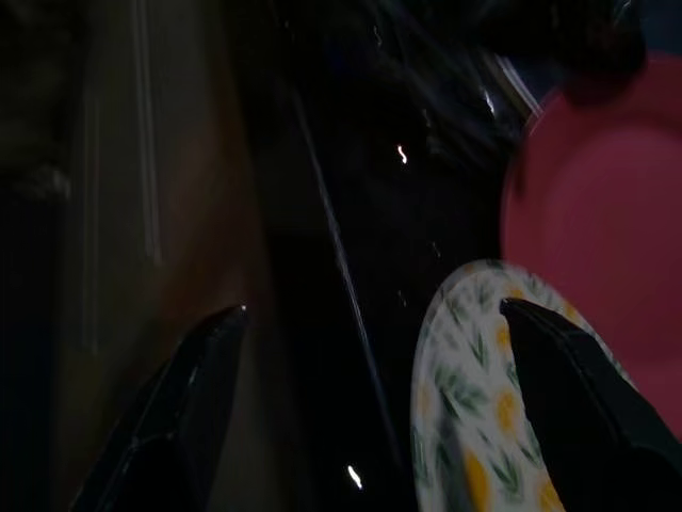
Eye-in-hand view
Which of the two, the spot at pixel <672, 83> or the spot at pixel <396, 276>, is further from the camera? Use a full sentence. Of the two, the spot at pixel <672, 83> and the spot at pixel <396, 276>, the farther is the spot at pixel <672, 83>.
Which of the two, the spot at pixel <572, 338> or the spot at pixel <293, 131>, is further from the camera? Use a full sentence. Of the two, the spot at pixel <572, 338> and the spot at pixel <293, 131>, the farther is the spot at pixel <293, 131>.
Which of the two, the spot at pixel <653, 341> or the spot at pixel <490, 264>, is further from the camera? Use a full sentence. Of the two, the spot at pixel <653, 341> and the spot at pixel <490, 264>, the farther is the spot at pixel <653, 341>.
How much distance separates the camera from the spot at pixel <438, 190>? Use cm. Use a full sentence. In this image, the depth of the spot at pixel <438, 190> is roughly 21.8 cm.
